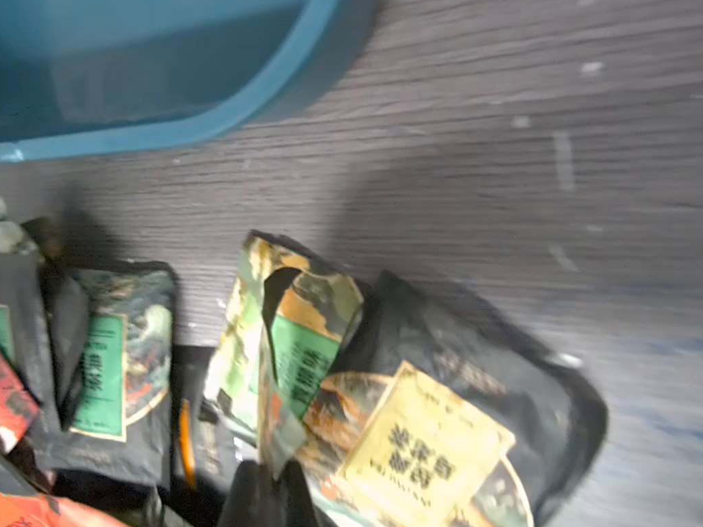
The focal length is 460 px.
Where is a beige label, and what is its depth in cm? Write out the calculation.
Pixel: (432, 446)
Opposite edges: (383, 516), (461, 398)
Apparent size = √((461 - 383)² + (516 - 398)²) = 141 px
Actual size ≈ 4.8 cm
Distance from the camera = focal length × actual size / apparent size = 460 × 4.8 / 141 = 15.7 cm
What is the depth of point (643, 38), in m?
0.125
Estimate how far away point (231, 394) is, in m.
0.187
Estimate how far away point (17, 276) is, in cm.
19.6
